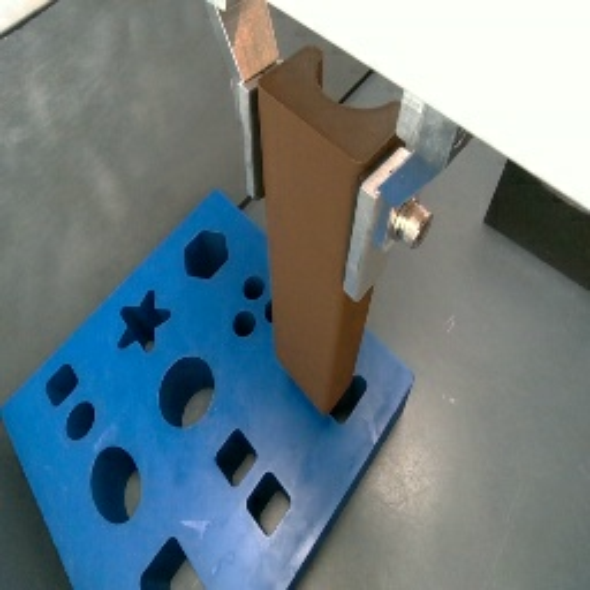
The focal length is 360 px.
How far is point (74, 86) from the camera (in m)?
0.323
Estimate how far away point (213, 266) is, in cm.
37.3
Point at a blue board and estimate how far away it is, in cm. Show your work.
Pixel: (243, 494)
Edge pixels: (84, 326), (313, 547)
Apparent size = √((313 - 84)² + (547 - 326)²) = 318 px
Real size ≈ 22.7 cm
Depth = focal length · real size / apparent size = 360 · 22.7 / 318 = 25.7 cm
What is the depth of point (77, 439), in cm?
28.0
